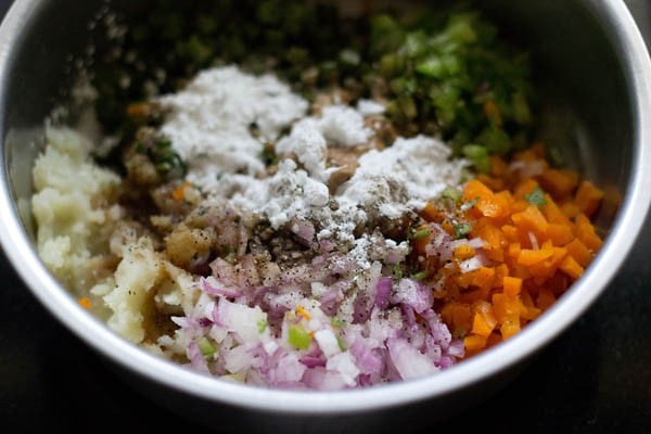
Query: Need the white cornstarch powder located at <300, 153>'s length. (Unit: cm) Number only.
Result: 9.5
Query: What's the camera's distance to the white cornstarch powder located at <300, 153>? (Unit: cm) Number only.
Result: 34.7
